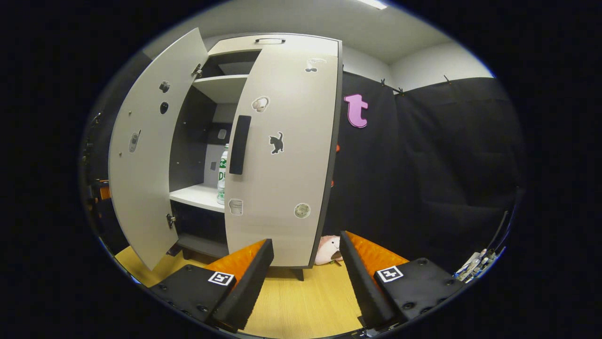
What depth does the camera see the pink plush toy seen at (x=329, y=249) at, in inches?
About 24.0 in from the camera.

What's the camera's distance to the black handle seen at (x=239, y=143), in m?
0.314 m from the camera.

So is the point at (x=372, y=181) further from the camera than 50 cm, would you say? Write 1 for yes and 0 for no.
1

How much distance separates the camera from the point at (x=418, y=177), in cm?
It's 79.7 cm away.

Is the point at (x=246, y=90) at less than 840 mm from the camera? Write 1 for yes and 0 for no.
1

